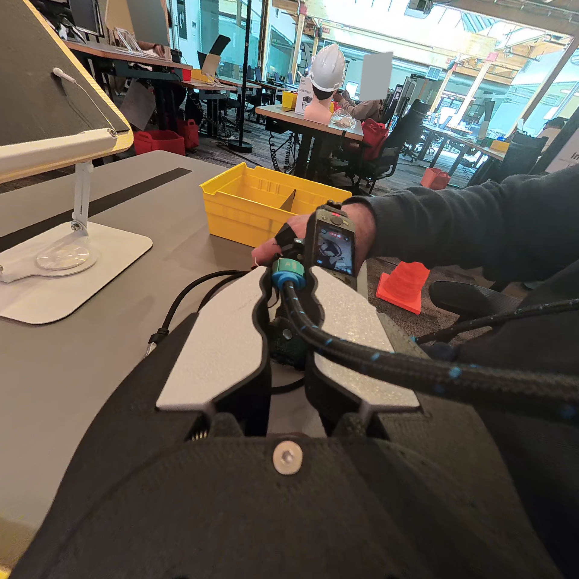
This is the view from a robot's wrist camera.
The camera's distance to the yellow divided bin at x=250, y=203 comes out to 44 cm.
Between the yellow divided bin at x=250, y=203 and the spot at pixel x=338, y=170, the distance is 283 cm.
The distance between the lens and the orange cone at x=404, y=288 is 156 cm.
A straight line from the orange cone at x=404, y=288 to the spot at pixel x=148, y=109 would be 356 cm long.
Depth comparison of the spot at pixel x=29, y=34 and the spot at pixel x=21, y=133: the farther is the spot at pixel x=29, y=34.
